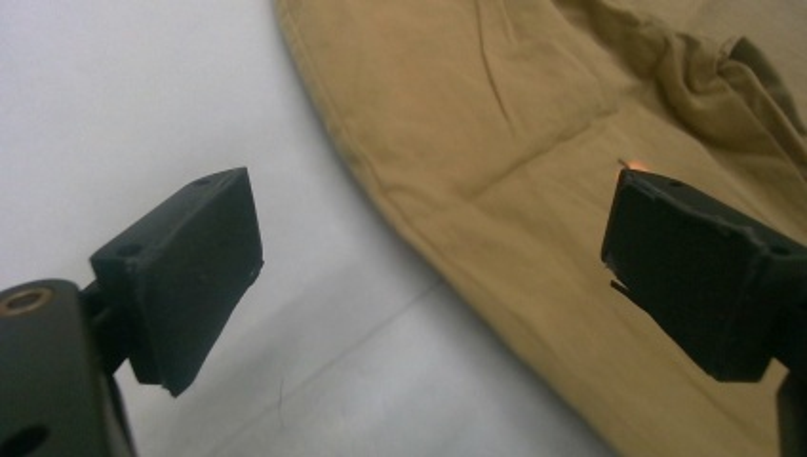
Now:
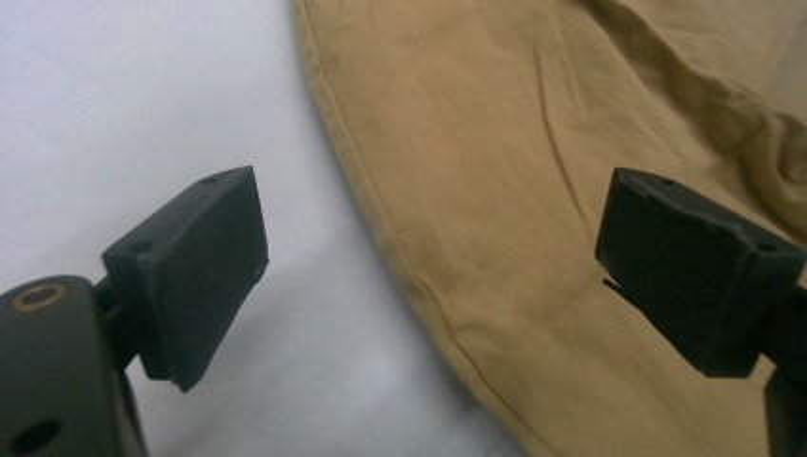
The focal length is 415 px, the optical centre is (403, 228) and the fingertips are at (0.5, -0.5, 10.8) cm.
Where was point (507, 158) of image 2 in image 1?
[447, 80]
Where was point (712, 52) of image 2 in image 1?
out of view
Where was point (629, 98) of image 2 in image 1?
[552, 30]
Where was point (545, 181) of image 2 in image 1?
[479, 96]
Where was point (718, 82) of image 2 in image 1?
[630, 14]
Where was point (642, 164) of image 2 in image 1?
[560, 79]
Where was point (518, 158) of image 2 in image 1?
[456, 80]
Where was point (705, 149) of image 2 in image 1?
[626, 74]
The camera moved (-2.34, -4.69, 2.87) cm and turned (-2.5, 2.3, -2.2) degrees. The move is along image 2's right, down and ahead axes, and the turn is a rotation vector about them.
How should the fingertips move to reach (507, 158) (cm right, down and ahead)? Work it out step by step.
Match in image 1: (447, 80)
Lens distortion: small
Corrected for the turn = (447, 80) rotated by (2.5, -2.3, 2.2) degrees = (437, 61)
Disparity in y = 61 - 158 = -97 px
Pixels from centre = 61 - 228 = -167 px
Depth = (focal length * move down - pixels from centre * move ahead) / disparity = (415 * (-4.69) - (-167) * 2.87) / (-97) = (-1946.35 - (-479.29)) / (-97) = -1467.06 / (-97) = 15.1 cm
Right of the camera = (x - centre x) * depth / focal length = (507 - 403) * 15.1 / 415 = 3.8 cm
Down from the camera = (y - centre y) * depth / focal length = (158 - 228) * 15.1 / 415 = -2.5 cm
From the fingertips = (right, down, depth) - fingertips = (3.8, -2.5, 15.1) - (0.5, -0.5, 10.8) = (3.3, -2.0, 4.3) cm
Between the fingers? no
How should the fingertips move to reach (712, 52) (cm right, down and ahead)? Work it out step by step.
Match in image 1: out of view, so can't triangulate
Estimated depth: about 19.6 cm
Right of the camera: about 14.8 cm
Down from the camera: about -8.4 cm
From the fingertips = (right, down, depth) - fingertips = (14.8, -8.4, 19.6) - (0.5, -0.5, 10.8) = (14.3, -7.9, 8.8) cm
Between the fingers? no
